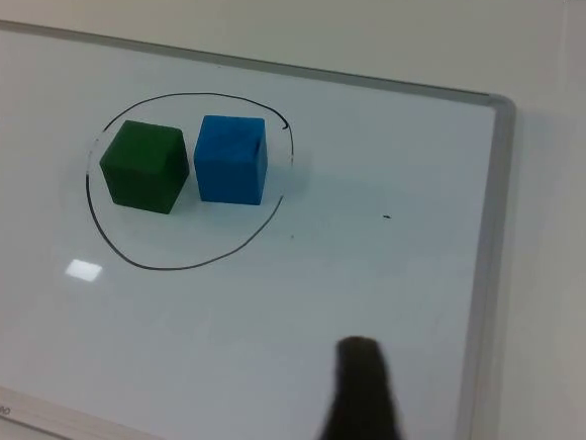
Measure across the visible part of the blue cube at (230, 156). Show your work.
Actual span ~ 6.7 cm
Edge pixels: (228, 202), (232, 117)
Span in the image = sqrt((232 - 228)**2 + (202 - 117)**2) = 85 px
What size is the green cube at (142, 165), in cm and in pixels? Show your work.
Actual span ~ 7.2 cm
Edge pixels: (102, 158), (188, 174)
Span in the image = sqrt((188 - 102)**2 + (174 - 158)**2) = 87 px
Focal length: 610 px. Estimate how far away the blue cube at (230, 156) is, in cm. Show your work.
Distance from the camera = focal length * actual span / span in the image = 610 * 6.7 / 85 = 48.1 cm
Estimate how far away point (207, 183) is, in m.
0.476
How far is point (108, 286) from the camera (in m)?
0.450
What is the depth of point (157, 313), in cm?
43.3
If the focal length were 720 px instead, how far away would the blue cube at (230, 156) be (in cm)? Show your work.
Distance from the camera = focal length * actual span / span in the image = 720 * 6.7 / 85 = 56.8 cm
